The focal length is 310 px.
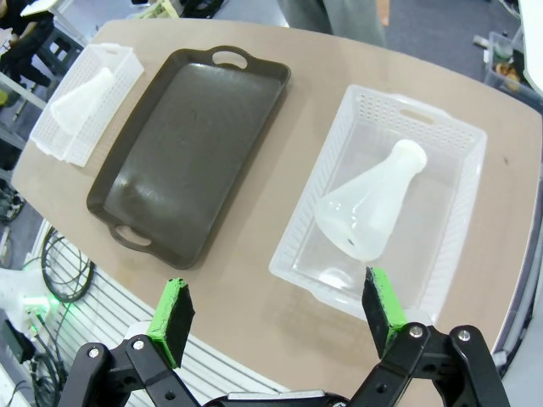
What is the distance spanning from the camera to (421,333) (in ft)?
0.282

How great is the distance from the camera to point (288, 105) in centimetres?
50.8

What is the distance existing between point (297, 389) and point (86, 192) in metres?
0.553

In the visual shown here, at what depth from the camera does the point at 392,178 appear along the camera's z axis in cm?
37.6

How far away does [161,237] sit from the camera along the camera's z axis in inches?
19.57

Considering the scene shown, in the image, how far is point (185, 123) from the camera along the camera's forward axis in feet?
1.790

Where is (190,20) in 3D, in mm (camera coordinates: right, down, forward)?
(-201, -472, 639)

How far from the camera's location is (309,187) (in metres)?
0.385

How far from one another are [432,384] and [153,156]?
0.604 m

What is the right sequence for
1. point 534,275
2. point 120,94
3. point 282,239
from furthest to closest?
point 534,275, point 120,94, point 282,239

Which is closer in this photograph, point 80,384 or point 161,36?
point 80,384

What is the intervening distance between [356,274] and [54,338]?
81.9 centimetres

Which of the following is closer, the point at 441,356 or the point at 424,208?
the point at 441,356

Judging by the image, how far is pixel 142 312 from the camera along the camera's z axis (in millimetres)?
624

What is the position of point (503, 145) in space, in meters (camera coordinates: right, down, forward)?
(0.388, -0.111, 0.402)

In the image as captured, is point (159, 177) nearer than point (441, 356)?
No

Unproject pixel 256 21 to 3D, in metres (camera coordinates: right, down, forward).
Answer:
(-0.101, -1.258, 1.764)

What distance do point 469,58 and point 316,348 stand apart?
187.1 cm

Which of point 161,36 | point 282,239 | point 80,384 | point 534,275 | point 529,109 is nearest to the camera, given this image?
point 80,384

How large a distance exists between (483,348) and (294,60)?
0.563 meters

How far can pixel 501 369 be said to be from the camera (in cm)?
98.5

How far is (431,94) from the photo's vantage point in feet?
1.485

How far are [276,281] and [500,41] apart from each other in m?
1.907
